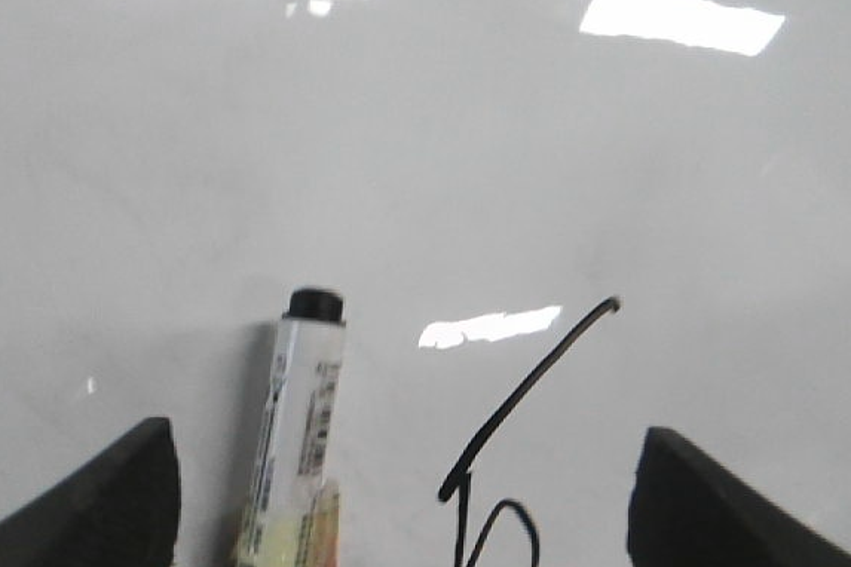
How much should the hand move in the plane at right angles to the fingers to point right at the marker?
Left 2.9 centimetres and down 4.3 centimetres
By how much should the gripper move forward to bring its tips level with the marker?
Roughly 4.6 centimetres
